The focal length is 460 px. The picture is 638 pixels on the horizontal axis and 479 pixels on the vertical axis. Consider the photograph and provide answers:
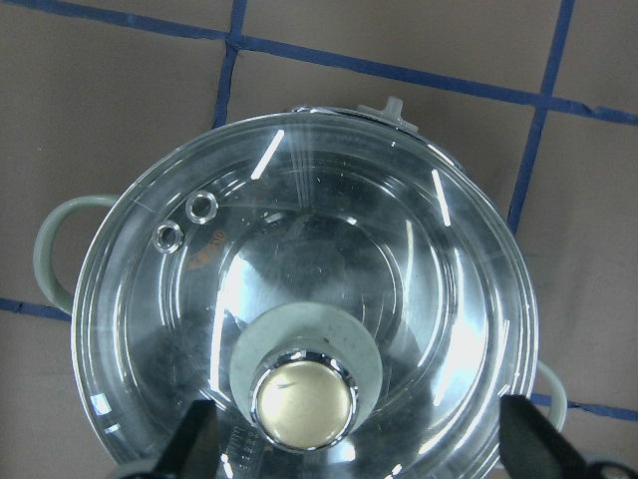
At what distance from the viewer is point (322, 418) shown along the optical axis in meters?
0.183

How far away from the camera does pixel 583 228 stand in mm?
368

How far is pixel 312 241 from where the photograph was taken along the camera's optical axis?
0.273m

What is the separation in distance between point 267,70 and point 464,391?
0.855 feet

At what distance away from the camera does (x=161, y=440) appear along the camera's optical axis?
0.258 m

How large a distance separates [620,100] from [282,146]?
0.930 ft

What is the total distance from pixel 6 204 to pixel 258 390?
0.995 feet

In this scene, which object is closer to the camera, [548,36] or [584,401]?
[548,36]

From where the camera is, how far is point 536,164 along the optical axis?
360 mm

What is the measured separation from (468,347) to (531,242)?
0.495 feet

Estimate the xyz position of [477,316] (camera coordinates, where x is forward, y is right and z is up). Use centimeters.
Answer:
(25.4, 8.4, -4.4)

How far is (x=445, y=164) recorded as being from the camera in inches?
8.89

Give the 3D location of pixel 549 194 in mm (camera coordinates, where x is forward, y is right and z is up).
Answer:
(364, 178, 33)

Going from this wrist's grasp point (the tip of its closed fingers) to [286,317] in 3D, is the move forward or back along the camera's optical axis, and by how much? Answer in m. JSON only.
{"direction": "forward", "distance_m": 0.044}

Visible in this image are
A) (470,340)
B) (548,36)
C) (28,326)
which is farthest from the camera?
(28,326)

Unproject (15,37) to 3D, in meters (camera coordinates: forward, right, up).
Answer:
(0.344, -0.233, 0.150)

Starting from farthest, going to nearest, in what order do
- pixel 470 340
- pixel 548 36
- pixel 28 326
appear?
pixel 28 326
pixel 548 36
pixel 470 340

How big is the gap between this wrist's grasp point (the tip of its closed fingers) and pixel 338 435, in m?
0.033

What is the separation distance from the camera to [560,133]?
35.7 cm

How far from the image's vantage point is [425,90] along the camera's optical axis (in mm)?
351

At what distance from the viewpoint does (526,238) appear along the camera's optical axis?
1.211 ft

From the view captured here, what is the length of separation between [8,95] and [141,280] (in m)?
0.221

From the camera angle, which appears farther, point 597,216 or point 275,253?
point 597,216

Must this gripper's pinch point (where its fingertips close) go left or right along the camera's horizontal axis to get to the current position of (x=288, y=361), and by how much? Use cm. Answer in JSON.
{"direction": "left", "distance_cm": 2.5}

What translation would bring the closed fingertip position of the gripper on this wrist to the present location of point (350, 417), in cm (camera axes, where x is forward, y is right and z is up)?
(2.5, -0.1, -1.2)

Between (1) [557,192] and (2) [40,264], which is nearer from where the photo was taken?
(2) [40,264]

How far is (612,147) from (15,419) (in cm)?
54.0
